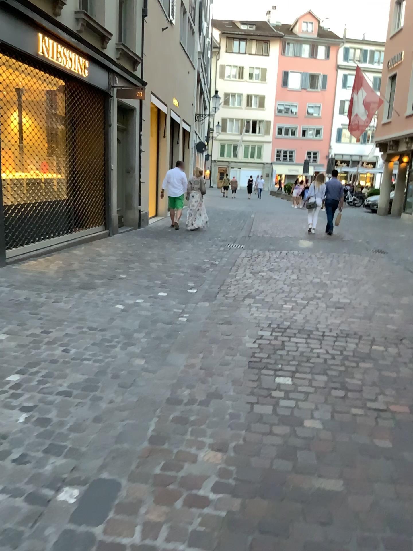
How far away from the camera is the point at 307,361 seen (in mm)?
3309

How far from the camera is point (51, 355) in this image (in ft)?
10.5

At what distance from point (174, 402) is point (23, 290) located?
257cm

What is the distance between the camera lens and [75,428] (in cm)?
234

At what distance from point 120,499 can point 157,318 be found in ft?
7.94

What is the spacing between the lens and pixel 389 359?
11.1 ft

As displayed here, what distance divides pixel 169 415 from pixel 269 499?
31.8 inches

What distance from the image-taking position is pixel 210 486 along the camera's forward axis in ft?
6.32

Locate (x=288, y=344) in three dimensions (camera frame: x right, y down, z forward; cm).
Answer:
(66, 60, 365)

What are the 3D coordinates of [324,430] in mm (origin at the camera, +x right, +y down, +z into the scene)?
(625, 844, 2398)

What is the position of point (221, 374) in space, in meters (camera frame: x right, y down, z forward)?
(0.11, 0.70, 3.07)

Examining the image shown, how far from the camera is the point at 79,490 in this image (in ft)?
6.18

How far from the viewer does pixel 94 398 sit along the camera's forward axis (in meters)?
2.66

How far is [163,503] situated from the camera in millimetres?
1815

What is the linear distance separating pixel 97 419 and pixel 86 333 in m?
1.32

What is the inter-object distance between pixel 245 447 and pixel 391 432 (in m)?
0.81

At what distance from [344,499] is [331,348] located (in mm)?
1772

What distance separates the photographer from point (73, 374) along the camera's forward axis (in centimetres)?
294
